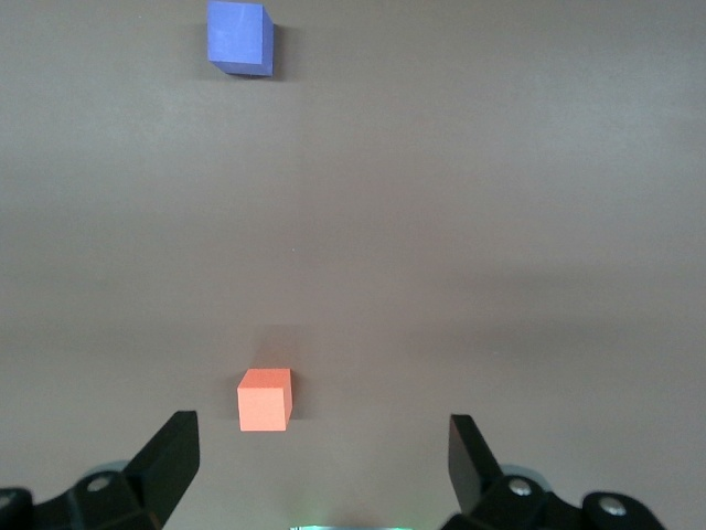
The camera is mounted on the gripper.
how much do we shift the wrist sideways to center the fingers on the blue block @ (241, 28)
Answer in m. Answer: Maybe 0.110 m left.
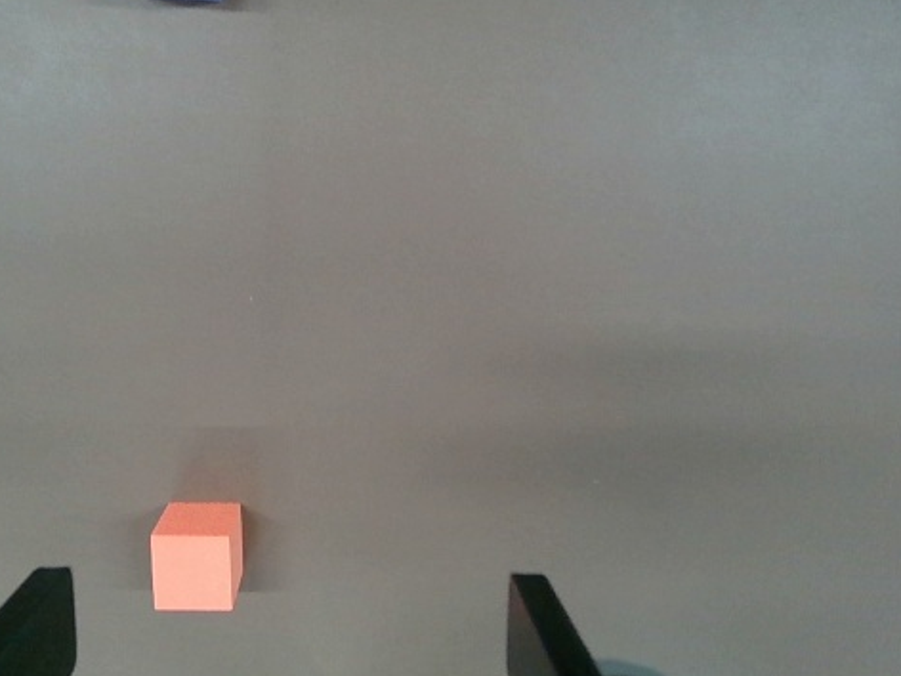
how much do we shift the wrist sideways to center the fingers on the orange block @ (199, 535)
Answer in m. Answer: Maybe 0.097 m left.
